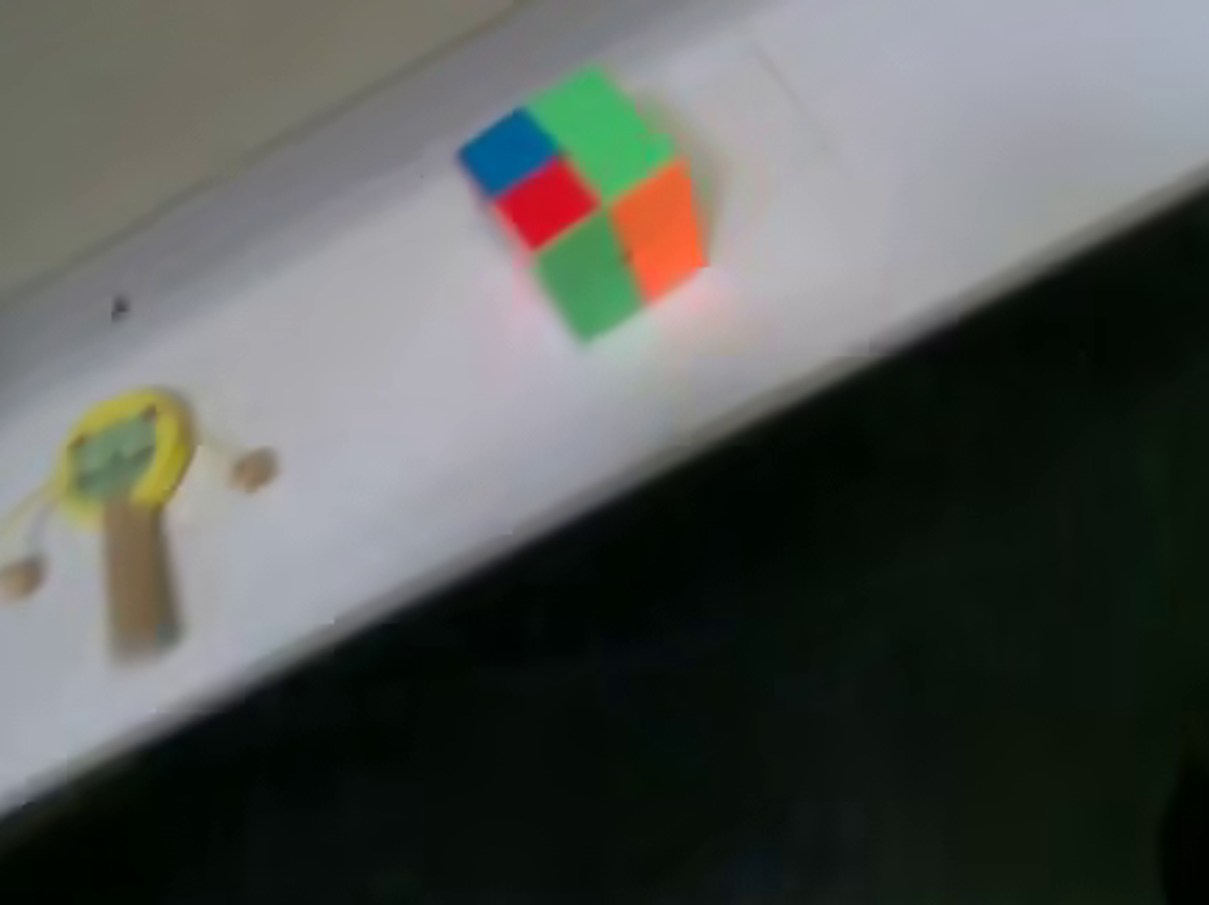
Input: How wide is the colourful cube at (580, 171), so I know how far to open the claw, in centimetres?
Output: Approximately 5.0 centimetres.
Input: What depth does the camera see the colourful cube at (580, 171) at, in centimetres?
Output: Approximately 25.4 centimetres.
